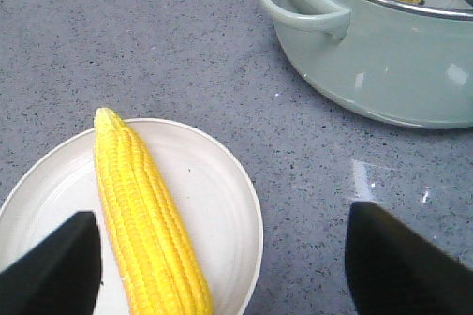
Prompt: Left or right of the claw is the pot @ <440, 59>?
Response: right

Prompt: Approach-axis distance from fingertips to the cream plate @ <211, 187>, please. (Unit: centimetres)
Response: 21.4 cm

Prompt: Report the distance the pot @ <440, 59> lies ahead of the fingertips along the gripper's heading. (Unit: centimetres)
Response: 18.2 cm

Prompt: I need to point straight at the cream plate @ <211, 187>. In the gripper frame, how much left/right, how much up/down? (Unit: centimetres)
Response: left by 0.7 cm / down by 11.0 cm

